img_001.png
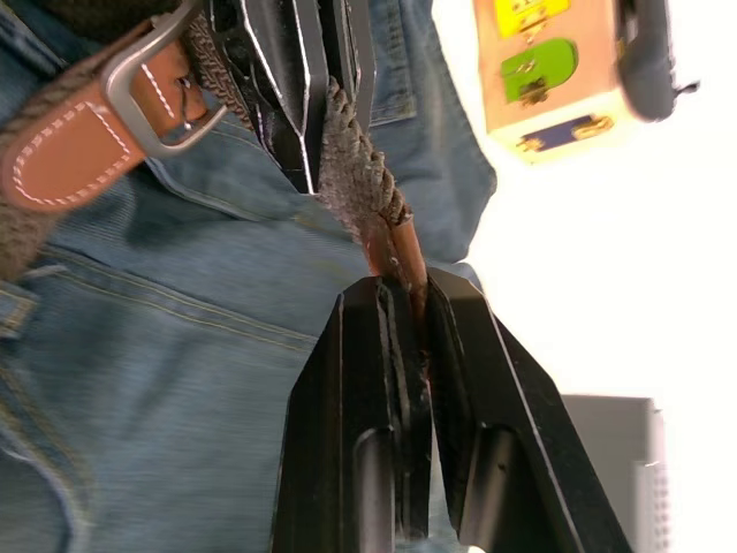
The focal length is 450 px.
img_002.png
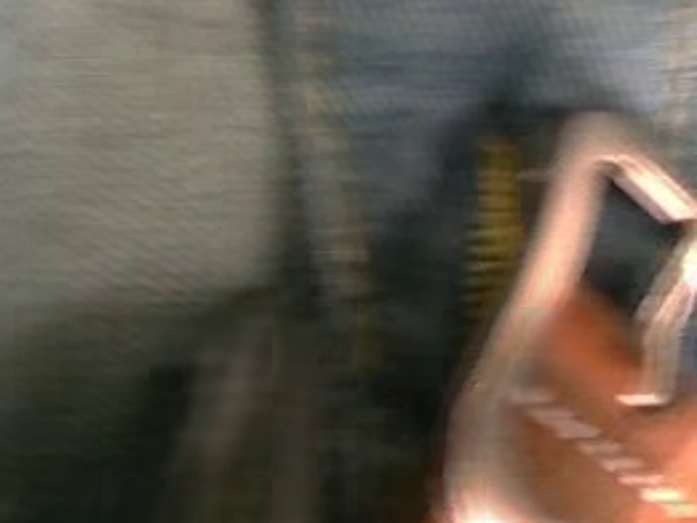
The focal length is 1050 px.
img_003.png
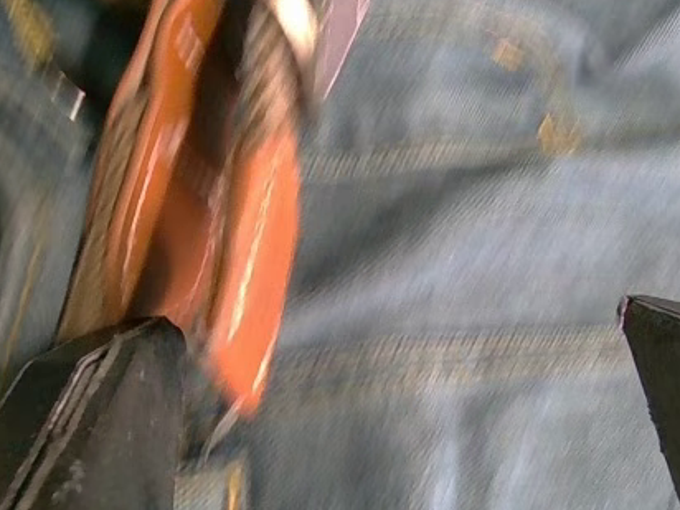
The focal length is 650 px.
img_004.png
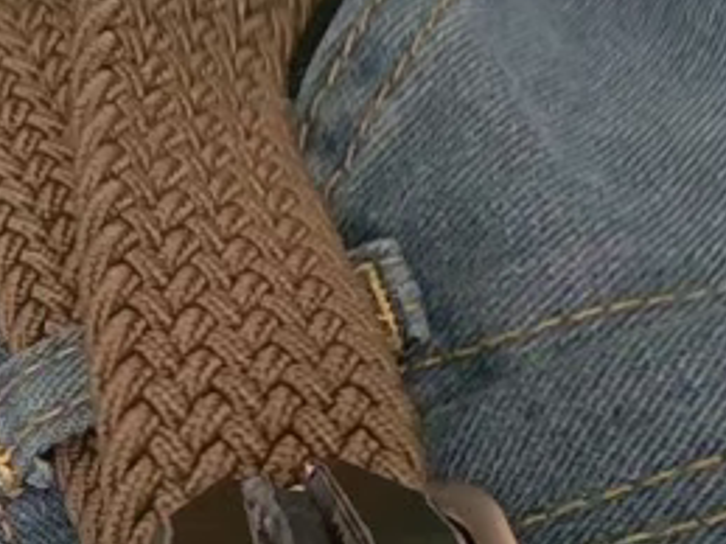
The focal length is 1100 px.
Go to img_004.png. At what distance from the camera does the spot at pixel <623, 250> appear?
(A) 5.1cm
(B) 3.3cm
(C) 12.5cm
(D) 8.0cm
C
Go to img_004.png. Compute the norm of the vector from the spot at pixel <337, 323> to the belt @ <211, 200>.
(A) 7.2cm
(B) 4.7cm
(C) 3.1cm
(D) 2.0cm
D
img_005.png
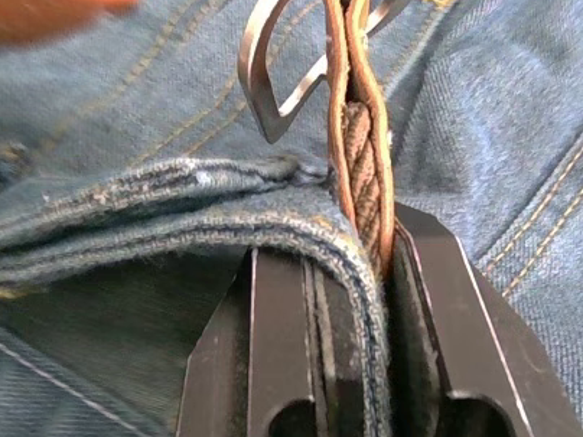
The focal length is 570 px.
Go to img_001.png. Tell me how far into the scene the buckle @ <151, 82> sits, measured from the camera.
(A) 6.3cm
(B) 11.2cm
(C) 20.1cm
B
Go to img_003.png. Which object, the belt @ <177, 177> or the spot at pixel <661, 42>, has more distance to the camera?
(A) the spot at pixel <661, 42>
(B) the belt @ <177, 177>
A
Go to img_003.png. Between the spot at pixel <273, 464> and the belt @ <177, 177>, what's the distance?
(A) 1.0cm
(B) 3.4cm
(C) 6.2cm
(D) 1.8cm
C
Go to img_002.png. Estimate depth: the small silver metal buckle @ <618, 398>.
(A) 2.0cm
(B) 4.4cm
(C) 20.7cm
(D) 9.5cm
D
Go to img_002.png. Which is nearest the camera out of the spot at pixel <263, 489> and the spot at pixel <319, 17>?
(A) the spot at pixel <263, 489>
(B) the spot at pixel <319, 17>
A
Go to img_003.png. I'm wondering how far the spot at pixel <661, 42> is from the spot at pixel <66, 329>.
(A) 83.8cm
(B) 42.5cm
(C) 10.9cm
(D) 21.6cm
D
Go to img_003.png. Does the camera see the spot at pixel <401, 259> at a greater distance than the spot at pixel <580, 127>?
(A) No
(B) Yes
A
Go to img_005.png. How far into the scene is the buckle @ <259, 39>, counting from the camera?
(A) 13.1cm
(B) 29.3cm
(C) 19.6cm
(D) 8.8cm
D
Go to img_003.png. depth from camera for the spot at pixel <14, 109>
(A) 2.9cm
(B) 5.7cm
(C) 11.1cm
C
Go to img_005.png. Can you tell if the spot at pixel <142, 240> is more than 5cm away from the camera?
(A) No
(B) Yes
B
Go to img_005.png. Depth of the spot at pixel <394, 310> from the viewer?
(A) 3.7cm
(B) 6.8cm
B
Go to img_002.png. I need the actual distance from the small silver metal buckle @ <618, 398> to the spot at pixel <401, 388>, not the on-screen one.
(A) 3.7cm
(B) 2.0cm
B
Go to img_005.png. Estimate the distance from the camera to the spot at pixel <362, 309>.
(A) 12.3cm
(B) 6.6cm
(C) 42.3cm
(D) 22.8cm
B
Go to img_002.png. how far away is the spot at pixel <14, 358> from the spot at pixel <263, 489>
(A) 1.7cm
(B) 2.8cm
B
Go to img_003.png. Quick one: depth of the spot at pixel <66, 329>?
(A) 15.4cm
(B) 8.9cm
B
